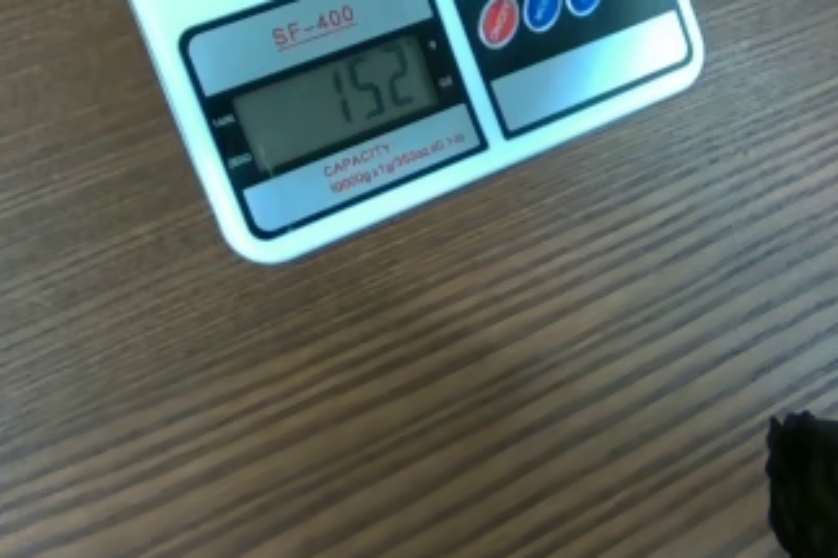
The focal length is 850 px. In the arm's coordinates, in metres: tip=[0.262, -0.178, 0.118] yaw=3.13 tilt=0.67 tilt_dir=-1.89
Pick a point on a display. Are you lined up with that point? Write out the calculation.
Display: pixel (367, 89)
Going straight down, the gripper lands at: (279, 374)
Error right in the picture ~ 0.018 m
Error up in the picture ~ 0.072 m
Picture right, in the arm's axes = (cos(yaw), sin(yaw)) = (cos(3.13), sin(3.13)) = (-1.000, 0.012)
Picture up, in the arm's axes = (-sin(yaw), cos(yaw)) = (-0.012, -1.000)
Move = error right * picture right + error up * picture up = 0.018 * (-1.000, 0.012) + 0.072 * (-0.012, -1.000) = (-0.019, -0.072) m
Goal = tip + move = (0.262, -0.178) + (-0.019, -0.072) = (0.243, -0.250) m
Length of the move = sqrt((-0.019)**2 + (-0.072)**2) = 0.074 m
Lined up (within 0.02 m)? 0.074 >= 0.02, so no
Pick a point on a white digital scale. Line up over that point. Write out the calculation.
White digital scale: pixel (413, 14)
Going straight down, the gripper lands at: (279, 374)
Error right in the picture ~ 0.030 m
Error up in the picture ~ 0.093 m
Picture right, in the arm's axes = (cos(yaw), sin(yaw)) = (cos(3.13), sin(3.13)) = (-1.000, 0.012)
Picture up, in the arm's axes = (-sin(yaw), cos(yaw)) = (-0.012, -1.000)
Move = error right * picture right + error up * picture up = 0.030 * (-1.000, 0.012) + 0.093 * (-0.012, -1.000) = (-0.031, -0.093) m
Goal = tip + move = (0.262, -0.178) + (-0.031, -0.093) = (0.231, -0.271) m
Length of the move = sqrt((-0.031)**2 + (-0.093)**2) = 0.098 m
Already lined up (within 0.02 m)? 0.098 >= 0.02, so no
